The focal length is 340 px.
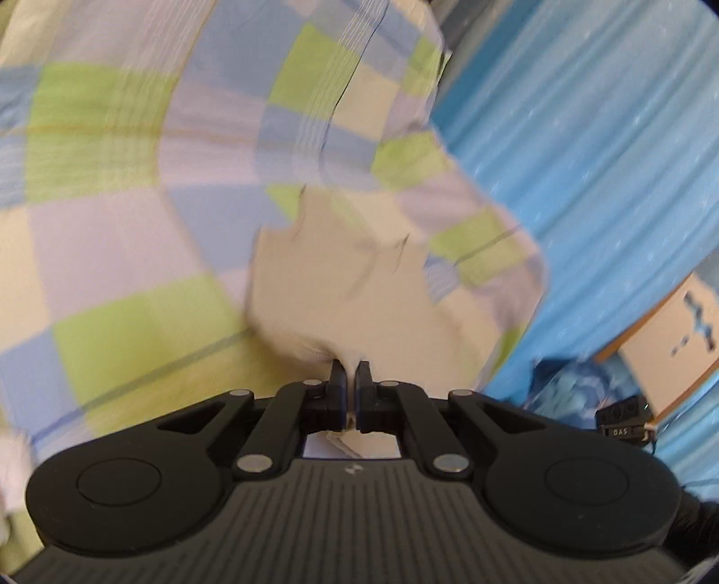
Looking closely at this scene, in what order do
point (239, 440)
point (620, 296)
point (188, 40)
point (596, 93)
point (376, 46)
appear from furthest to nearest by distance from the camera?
1. point (620, 296)
2. point (596, 93)
3. point (376, 46)
4. point (188, 40)
5. point (239, 440)

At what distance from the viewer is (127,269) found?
257 millimetres

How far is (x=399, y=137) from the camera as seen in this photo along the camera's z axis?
76.1 cm

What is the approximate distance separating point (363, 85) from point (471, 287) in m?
0.48

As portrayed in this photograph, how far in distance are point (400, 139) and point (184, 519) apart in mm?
840

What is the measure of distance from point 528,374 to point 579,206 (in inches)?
21.72

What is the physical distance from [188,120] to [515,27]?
93.6cm

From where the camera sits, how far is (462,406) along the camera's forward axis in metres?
0.08

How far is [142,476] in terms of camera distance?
0.167ft

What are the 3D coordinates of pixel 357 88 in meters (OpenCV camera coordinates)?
(0.009, -0.392, 0.579)

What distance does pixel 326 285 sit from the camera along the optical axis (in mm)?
410

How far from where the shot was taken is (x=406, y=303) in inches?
19.61

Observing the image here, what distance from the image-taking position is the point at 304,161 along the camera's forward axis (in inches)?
23.03

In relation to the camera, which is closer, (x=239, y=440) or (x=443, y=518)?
(x=443, y=518)

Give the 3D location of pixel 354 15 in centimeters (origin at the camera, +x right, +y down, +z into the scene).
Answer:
(0.1, -46.3, 43.3)

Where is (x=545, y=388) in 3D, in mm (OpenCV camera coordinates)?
(543, 287, 809)

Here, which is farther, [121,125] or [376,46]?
[376,46]

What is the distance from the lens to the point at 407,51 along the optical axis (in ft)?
1.97

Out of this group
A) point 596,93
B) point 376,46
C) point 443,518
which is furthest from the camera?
point 596,93

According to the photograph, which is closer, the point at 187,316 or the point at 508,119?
the point at 187,316

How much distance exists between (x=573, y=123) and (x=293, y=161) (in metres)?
0.75

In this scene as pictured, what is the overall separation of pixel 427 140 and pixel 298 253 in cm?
52.6

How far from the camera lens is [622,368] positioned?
2.558ft
